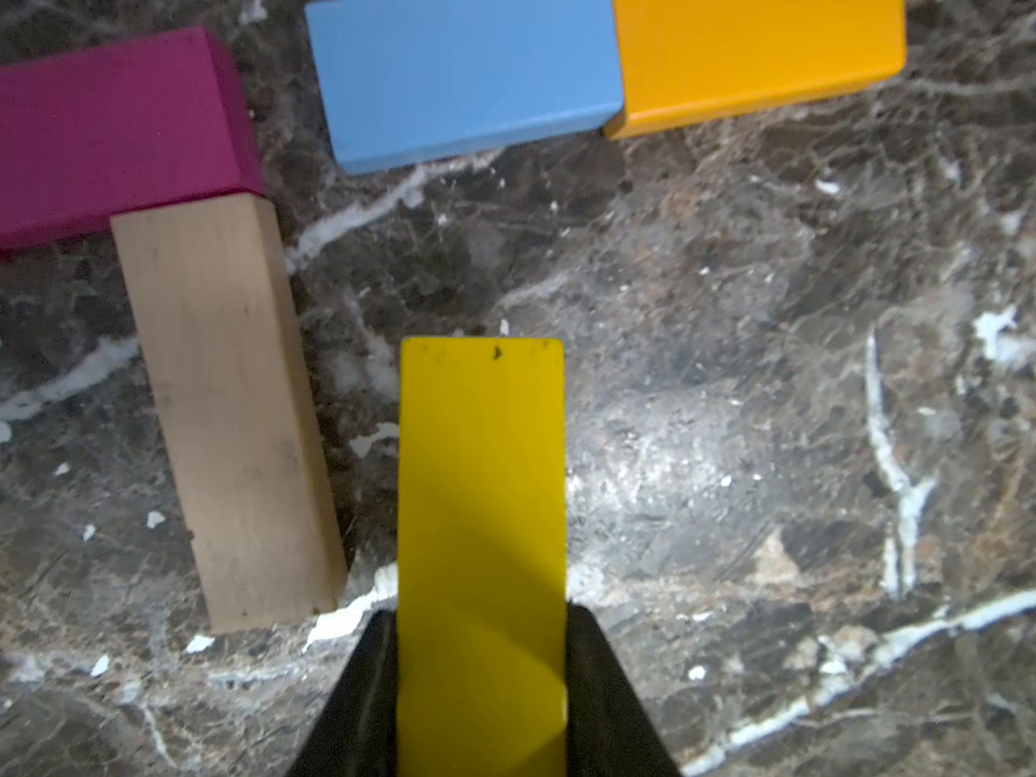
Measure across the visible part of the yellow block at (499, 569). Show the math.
Physical size ≈ 2.8 cm
Edges: (399, 569), (565, 569)
Size in pixels = 565 - 399 = 166 px
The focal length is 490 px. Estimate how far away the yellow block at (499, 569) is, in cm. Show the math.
Distance = focal length × physical size / size in pixels = 490 × 2.8 / 166 = 8.3 cm
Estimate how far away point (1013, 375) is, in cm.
12.8
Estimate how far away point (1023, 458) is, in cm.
13.2
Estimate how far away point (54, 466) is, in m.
0.119
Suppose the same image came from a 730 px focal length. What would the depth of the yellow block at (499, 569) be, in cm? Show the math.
Distance = focal length × physical size / size in pixels = 730 × 2.8 / 166 = 12.3 cm
